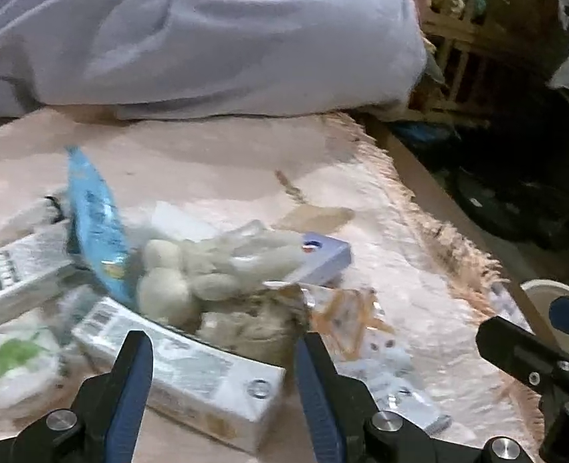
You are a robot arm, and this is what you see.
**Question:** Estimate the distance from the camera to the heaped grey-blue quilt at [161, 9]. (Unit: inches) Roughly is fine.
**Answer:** 14

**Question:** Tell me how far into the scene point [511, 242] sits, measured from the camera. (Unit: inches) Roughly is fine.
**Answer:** 46

